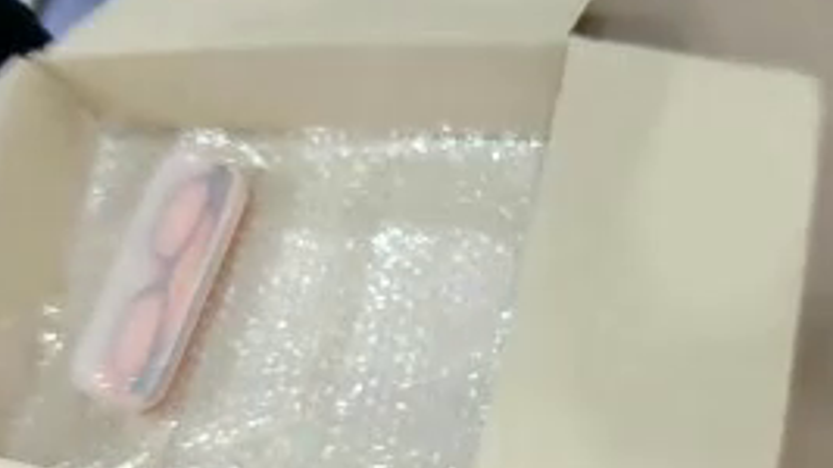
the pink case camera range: 64.8cm
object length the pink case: 16.0cm
